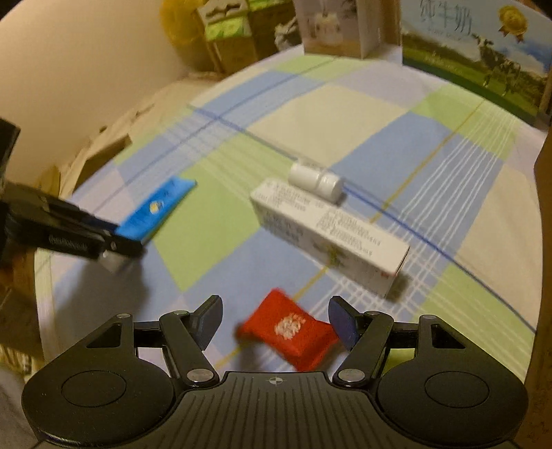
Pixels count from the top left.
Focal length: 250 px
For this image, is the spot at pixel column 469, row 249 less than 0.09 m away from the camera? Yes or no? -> No
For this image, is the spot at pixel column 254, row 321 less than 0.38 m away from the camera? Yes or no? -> Yes
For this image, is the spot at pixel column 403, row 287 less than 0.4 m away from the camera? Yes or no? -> Yes
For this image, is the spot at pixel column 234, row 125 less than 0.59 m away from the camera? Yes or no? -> Yes
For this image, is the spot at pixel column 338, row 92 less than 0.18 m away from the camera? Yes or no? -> No
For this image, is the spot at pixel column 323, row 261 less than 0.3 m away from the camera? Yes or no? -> Yes
